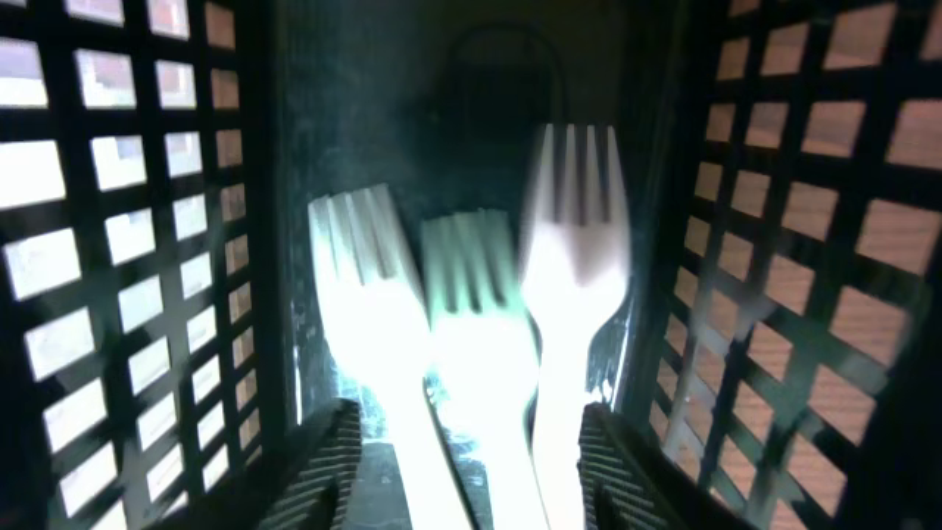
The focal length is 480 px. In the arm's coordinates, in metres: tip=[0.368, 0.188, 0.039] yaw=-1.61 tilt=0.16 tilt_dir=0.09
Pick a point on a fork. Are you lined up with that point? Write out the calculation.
Fork: pixel (368, 286)
Going straight down, the gripper lands at: (467, 394)
Error right in the picture ≈ -0.023 m
Error up in the picture ≈ 0.025 m
Picture right, in the arm's axes = (cos(yaw), sin(yaw)) = (cos(-1.61), sin(-1.61)) = (-0.039, -0.999)
Picture up, in the arm's axes = (-sin(yaw), cos(yaw)) = (0.999, -0.039)
Move = error right · picture right + error up · picture up = -0.023 · (-0.039, -0.999) + 0.025 · (0.999, -0.039) = (0.026, 0.022) m
Goal = tip + move = (0.368, 0.188) + (0.026, 0.022) = (0.394, 0.210) m
Length of the move = √(0.026² + 0.022²) = 0.034 m
Lined up (within 0.02 m)? 0.034 ≥ 0.02, so no
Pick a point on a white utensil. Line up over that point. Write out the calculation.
White utensil: pixel (482, 336)
Going straight down, the gripper lands at: (467, 394)
Error right in the picture ≈ 0.003 m
Error up in the picture ≈ 0.014 m
Picture right, in the arm's axes = (cos(yaw), sin(yaw)) = (cos(-1.61), sin(-1.61)) = (-0.039, -0.999)
Picture up, in the arm's axes = (-sin(yaw), cos(yaw)) = (0.999, -0.039)
Move = error right · picture right + error up · picture up = 0.003 · (-0.039, -0.999) + 0.014 · (0.999, -0.039) = (0.014, -0.004) m
Goal = tip + move = (0.368, 0.188) + (0.014, -0.004) = (0.382, 0.184) m
Length of the move = √(0.014² + (-0.004)²) = 0.015 m
Lined up already (within 0.02 m)? 0.015 < 0.02, so yes
